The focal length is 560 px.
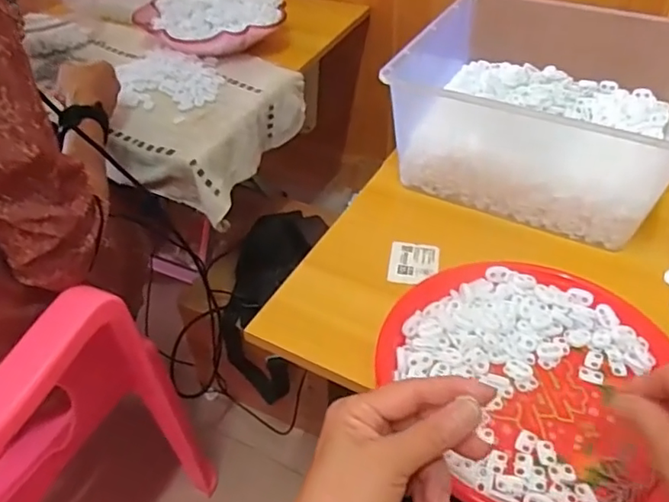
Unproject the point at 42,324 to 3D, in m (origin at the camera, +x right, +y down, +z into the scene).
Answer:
(-0.268, 0.067, 0.514)

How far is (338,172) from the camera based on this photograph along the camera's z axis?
4.208ft

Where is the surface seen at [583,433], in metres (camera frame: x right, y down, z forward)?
(0.187, 0.137, 0.433)

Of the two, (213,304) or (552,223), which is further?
(213,304)

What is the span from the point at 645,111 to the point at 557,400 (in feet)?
1.317

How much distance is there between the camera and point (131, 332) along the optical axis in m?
0.618

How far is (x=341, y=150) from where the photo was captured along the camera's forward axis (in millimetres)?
1266

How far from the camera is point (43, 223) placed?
1.573 ft

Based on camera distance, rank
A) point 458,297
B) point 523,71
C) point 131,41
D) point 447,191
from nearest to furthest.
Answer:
point 458,297 → point 447,191 → point 523,71 → point 131,41

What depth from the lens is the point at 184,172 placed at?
0.696 meters

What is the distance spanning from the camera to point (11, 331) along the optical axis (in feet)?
1.758

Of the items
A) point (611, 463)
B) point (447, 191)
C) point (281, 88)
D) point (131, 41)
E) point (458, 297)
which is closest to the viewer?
point (611, 463)

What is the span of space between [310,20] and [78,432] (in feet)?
2.479

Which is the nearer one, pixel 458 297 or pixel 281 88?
pixel 458 297

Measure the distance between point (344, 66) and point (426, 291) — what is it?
77.6 centimetres

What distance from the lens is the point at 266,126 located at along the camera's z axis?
32.62 inches

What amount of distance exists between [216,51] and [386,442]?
71.0 cm

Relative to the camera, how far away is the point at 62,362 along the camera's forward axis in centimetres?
51.0

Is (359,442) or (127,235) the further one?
(127,235)

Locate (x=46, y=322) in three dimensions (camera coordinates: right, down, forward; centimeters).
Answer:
(-26.5, 6.5, 51.6)

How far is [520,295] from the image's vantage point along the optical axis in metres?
0.515

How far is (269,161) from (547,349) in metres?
0.858

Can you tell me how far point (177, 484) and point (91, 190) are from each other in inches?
22.45
